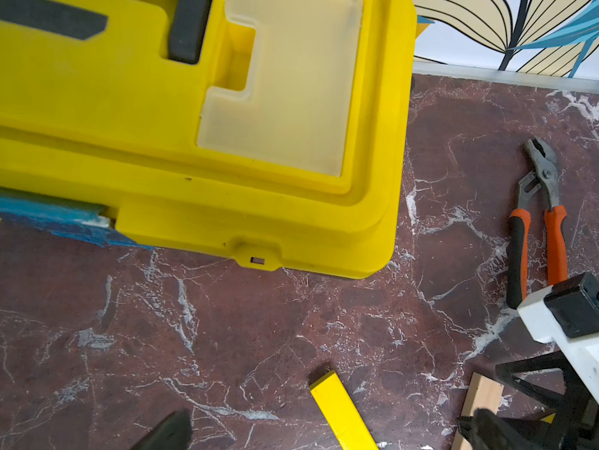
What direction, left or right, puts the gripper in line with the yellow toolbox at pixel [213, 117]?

Confirmed: left.

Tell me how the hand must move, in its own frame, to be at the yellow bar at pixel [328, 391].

It's 0.1 cm left, 15.0 cm down and 13.7 cm forward in the gripper's frame.

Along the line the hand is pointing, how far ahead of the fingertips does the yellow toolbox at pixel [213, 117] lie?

8.6 cm from the fingertips.

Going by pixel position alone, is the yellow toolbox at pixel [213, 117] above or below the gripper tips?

In the 2D image, the yellow toolbox at pixel [213, 117] is above the gripper tips.

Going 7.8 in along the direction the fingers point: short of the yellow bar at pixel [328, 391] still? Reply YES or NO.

NO

